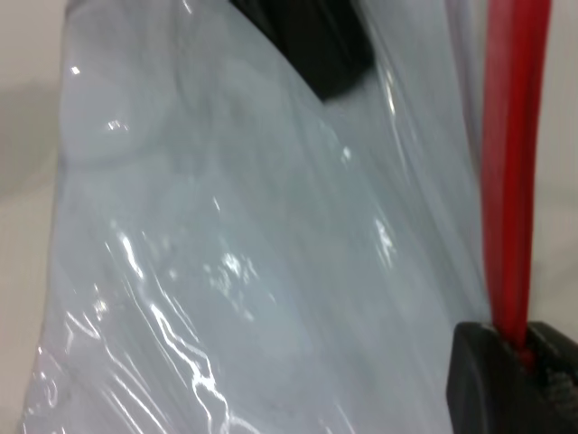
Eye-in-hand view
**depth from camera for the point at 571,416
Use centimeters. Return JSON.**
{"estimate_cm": 9.3}

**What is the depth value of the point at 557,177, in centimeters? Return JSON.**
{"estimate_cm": 23.2}

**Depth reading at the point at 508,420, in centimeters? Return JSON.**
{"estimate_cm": 9.5}

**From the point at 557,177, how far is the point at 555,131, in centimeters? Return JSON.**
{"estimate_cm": 2.4}

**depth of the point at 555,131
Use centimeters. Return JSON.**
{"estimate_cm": 24.3}

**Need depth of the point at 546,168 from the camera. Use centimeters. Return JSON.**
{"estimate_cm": 23.6}

